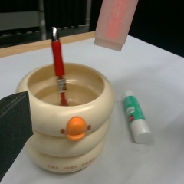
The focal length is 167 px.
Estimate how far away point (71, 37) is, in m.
0.60
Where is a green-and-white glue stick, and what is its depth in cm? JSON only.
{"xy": [136, 116], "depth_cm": 25.1}
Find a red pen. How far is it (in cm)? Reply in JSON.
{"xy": [57, 64], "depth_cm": 19.0}
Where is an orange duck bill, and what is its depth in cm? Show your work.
Location: (74, 127)
Endpoints: (75, 116), (75, 140)
Span in pixels = 140 - 116 = 24 px
True span ≈ 2.1 cm
Distance from the camera = focal length * true span / span in pixels = 167 * 2.1 / 24 = 14.6 cm
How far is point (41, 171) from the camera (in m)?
0.20
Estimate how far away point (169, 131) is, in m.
0.27
